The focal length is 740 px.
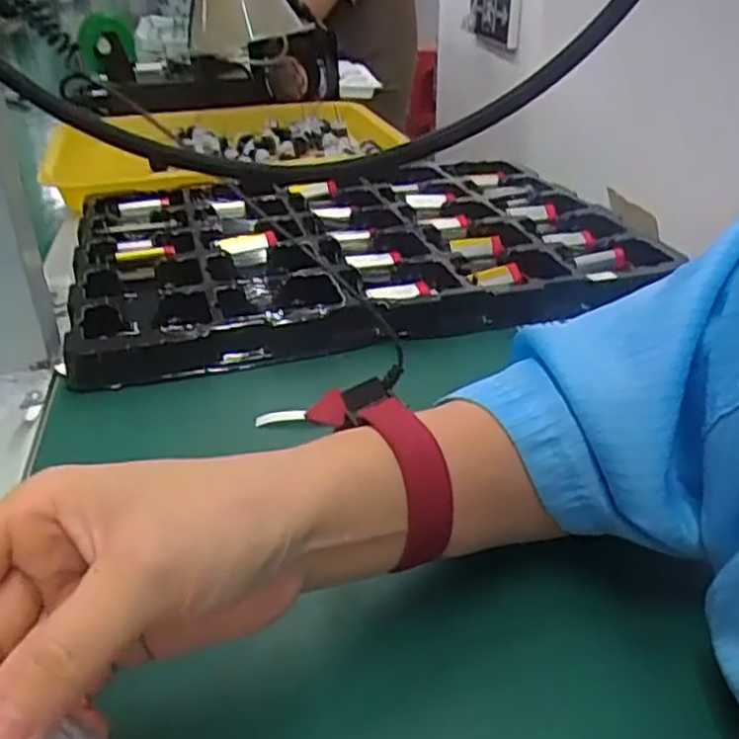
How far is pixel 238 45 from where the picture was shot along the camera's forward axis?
3.169ft

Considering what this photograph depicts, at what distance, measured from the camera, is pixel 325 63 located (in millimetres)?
1069

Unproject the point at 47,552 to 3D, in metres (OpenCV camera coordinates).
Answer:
(-0.093, 0.053, 0.213)

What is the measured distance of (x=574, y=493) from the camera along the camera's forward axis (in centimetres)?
28.3

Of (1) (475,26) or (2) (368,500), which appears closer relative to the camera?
(2) (368,500)

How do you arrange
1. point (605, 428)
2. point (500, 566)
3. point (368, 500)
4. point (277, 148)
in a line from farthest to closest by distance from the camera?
point (277, 148) → point (500, 566) → point (605, 428) → point (368, 500)

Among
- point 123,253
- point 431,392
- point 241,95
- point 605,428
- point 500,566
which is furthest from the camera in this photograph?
point 241,95

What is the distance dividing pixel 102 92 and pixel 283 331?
72.7 cm

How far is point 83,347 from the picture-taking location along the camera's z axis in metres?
0.434

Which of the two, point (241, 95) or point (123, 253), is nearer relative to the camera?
point (123, 253)

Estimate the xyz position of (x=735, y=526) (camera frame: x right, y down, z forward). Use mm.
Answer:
(131, 56, 266)

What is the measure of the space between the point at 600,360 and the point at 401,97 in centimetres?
177.1

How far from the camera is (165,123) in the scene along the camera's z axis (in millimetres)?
963

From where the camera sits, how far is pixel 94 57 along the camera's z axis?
3.126 ft

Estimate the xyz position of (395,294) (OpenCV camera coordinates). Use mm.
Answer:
(19, -53, 526)

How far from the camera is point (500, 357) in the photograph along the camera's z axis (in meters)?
0.504

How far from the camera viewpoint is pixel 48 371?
44.9cm

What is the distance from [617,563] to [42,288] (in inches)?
14.06

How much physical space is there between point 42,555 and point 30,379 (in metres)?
0.262

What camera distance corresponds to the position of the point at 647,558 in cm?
29.6

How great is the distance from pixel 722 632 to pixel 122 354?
1.111ft

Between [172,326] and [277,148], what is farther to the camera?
[277,148]
